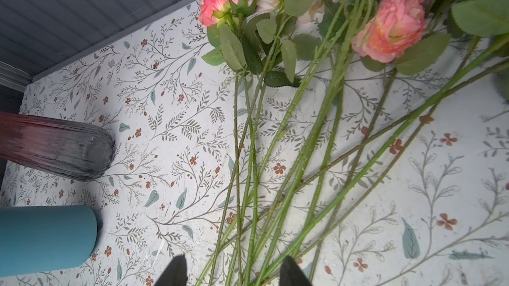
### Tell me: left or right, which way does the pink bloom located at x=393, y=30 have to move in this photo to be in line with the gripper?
Left

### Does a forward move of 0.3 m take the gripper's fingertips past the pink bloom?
Yes

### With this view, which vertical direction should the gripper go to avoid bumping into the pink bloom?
Down

